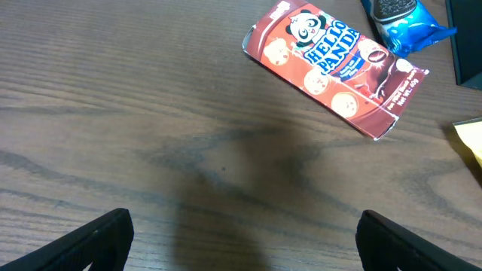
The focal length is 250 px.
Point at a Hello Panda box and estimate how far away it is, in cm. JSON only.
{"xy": [339, 66], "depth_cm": 19.9}
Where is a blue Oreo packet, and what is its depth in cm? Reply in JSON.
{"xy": [410, 30], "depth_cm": 22.4}
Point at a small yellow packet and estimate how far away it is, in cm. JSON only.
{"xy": [469, 128], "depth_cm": 20.9}
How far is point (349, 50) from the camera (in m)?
0.20
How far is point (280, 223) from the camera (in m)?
0.19
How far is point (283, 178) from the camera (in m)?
0.20
